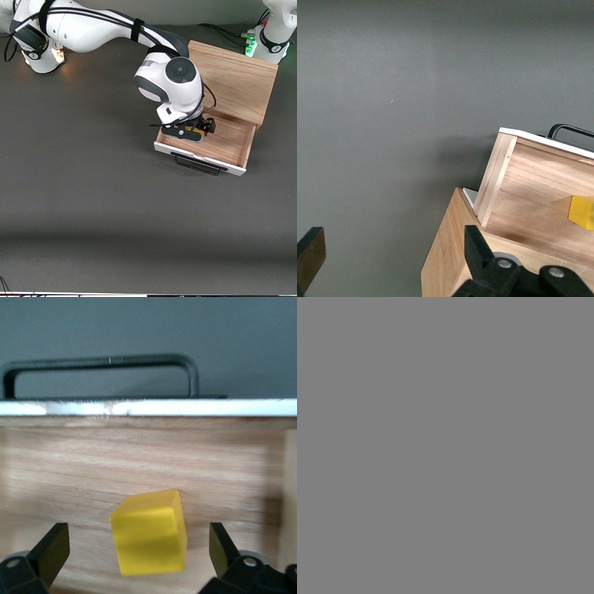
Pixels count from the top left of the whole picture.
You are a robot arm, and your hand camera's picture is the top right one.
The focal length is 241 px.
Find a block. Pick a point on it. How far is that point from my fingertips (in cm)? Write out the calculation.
Where the fingertips would meet: pixel (395, 241), depth: about 16.4 cm
Block: pixel (585, 213), depth: about 42.6 cm
Ahead = object depth - fingertip depth = 42.6 - 16.4 = 26.2 cm
Right of the fingertips: about 32.3 cm
Down from the fingertips: about 4.9 cm
Straight-line distance = sqrt(ahead^2 + right^2 + down^2) = sqrt(26.2^2 + 32.3^2 + 4.9^2) = 41.9 cm
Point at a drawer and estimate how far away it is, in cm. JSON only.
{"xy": [526, 186], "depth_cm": 45.4}
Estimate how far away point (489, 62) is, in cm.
52.3
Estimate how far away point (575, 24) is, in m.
0.504
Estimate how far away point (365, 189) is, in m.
0.591
